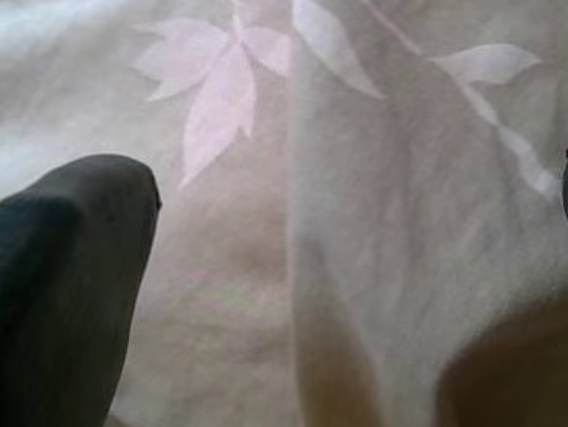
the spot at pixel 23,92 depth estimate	16.4 centimetres.
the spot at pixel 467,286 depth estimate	10.0 centimetres.
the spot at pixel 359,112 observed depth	11.3 centimetres.
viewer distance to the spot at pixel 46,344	6.6 centimetres.
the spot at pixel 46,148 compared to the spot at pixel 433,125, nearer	The spot at pixel 433,125.
